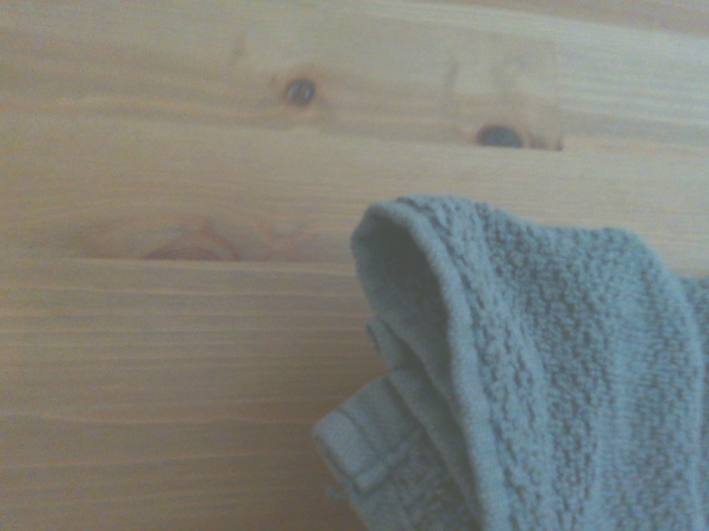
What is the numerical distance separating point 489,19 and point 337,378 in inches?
6.39

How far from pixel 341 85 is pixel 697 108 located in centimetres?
15.6

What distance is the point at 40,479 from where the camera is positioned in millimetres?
187

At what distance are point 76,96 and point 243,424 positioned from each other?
0.395 feet

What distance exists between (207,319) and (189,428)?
0.110 feet

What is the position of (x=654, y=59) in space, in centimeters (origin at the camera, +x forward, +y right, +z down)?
(29.1, 12.9, -8.9)

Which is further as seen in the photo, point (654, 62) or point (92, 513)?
point (654, 62)

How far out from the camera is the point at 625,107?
281 millimetres

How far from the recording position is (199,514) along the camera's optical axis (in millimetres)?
195

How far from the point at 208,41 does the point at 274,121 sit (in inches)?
1.46

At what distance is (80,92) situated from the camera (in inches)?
8.82

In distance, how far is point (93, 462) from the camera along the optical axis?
19.2cm

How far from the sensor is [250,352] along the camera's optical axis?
21.1 cm

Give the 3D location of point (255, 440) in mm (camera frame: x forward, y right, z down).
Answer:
(204, -30, 53)

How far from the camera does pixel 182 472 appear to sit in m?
0.20

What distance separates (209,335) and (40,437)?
54mm

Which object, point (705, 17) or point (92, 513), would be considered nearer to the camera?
point (92, 513)

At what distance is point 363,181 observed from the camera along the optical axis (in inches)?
9.53

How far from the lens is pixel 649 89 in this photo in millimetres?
287

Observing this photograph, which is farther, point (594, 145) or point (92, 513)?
point (594, 145)

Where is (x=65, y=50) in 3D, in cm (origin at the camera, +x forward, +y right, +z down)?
(22.7, -9.7, -7.2)
